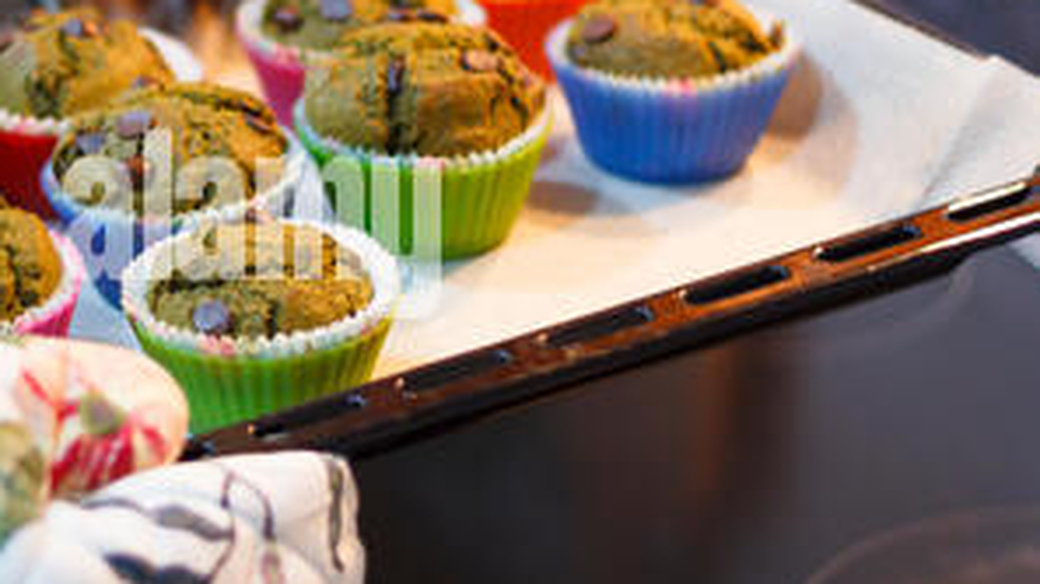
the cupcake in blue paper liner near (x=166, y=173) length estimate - 6.7 centimetres.
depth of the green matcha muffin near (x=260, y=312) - 66.2 centimetres.
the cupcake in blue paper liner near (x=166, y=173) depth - 71.5 centimetres.
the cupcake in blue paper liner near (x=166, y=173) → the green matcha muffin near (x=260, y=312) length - 6.9 centimetres.
